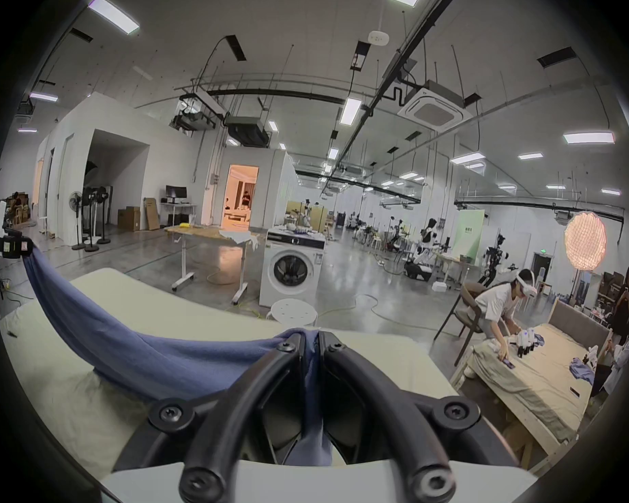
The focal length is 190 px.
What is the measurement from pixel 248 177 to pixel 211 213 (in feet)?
6.436

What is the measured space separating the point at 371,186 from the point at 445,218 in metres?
3.270

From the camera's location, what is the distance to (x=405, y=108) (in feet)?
8.303

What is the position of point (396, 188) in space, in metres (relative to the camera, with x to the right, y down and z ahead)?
(3.712, -2.834, 7.979)

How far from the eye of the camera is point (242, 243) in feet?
6.088

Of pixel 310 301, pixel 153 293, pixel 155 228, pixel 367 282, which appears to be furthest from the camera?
pixel 155 228

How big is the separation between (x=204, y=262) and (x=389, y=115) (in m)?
7.236

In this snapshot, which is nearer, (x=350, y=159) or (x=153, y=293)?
(x=153, y=293)

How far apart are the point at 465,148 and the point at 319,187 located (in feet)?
21.429

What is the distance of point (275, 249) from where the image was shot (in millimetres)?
1889

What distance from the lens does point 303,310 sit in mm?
1294

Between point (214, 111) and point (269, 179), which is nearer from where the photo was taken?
point (214, 111)

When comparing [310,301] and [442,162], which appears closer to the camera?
[310,301]

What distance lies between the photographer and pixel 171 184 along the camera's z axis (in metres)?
4.745

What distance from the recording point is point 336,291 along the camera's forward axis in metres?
2.887

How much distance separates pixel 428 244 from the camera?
4174 millimetres

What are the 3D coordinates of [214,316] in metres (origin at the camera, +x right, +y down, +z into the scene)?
(-0.461, 0.301, 0.788)

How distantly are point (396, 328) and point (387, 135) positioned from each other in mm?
8035

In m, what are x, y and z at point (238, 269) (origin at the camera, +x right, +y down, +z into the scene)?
(-1.240, 0.292, 3.002)

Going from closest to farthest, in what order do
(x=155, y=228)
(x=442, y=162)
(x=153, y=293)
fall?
(x=153, y=293)
(x=155, y=228)
(x=442, y=162)

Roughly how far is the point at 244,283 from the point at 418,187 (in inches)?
340.10

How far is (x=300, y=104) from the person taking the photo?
5.943 m

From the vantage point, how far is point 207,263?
116.45 inches
